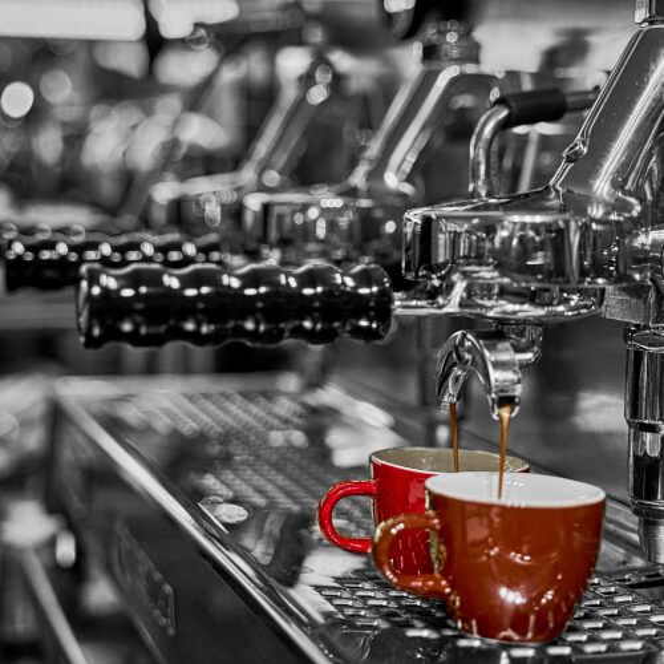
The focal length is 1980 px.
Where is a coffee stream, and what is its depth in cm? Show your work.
Position in the image: (503, 441)
Edge pixels: (499, 497), (506, 404)
Span in pixels = √((506 - 499)² + (497 - 404)²) = 93 px
True span ≈ 3.2 cm
Depth = focal length · true span / span in pixels = 1980 · 3.2 / 93 = 68.1 cm
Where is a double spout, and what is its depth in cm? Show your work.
Position in the image: (489, 364)
Edge pixels: (436, 383), (541, 344)
Span in pixels = √((541 - 436)² + (383 - 344)²) = 112 px
True span ≈ 4.0 cm
Depth = focal length · true span / span in pixels = 1980 · 4.0 / 112 = 70.7 cm
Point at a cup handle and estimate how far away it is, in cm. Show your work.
Position in the image: (385, 550)
Edge pixels: (393, 517), (422, 594)
Span in pixels = √((422 - 393)² + (594 - 517)²) = 82 px
True span ≈ 2.9 cm
Depth = focal length · true span / span in pixels = 1980 · 2.9 / 82 = 70.0 cm
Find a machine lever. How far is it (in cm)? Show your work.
Position in the image: (231, 304)
Edge pixels: (77, 304), (391, 302)
Span in pixels = √((391 - 77)² + (304 - 302)²) = 314 px
True span ≈ 12.7 cm
Depth = focal length · true span / span in pixels = 1980 · 12.7 / 314 = 80.1 cm
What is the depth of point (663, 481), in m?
0.760
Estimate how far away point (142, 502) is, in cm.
98.7
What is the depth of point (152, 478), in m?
1.008
